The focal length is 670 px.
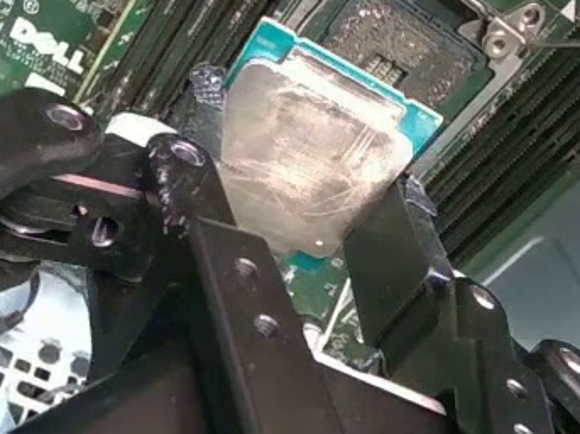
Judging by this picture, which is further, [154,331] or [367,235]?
[367,235]

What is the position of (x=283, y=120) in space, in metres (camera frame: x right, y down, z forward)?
(-0.001, -0.020, 0.140)

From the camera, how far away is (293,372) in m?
0.075

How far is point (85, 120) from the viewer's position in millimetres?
105

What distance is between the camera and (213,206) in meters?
0.103

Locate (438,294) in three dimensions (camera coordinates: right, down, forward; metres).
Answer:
(0.026, 0.014, 0.122)

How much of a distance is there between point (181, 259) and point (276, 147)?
0.192 ft

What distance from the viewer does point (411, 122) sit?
0.143m

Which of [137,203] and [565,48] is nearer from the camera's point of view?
[137,203]

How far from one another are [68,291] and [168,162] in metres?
0.216

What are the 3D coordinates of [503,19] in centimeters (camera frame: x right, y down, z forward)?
(6.9, -6.5, 22.1)

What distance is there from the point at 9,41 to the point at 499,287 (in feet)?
0.677

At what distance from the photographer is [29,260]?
9.8 centimetres

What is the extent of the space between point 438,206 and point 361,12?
0.087m

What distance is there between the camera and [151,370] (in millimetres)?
74

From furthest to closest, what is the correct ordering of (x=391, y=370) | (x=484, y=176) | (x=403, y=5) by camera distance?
(x=484, y=176) > (x=403, y=5) > (x=391, y=370)

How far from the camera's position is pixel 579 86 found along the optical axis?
23.6 centimetres

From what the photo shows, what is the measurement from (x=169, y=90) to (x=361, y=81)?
0.355 ft

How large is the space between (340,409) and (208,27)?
162 millimetres

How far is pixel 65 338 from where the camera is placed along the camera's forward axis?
0.323m

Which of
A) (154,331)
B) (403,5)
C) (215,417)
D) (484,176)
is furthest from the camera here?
(484,176)

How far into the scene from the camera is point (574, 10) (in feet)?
0.729

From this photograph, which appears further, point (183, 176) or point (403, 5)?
point (403, 5)
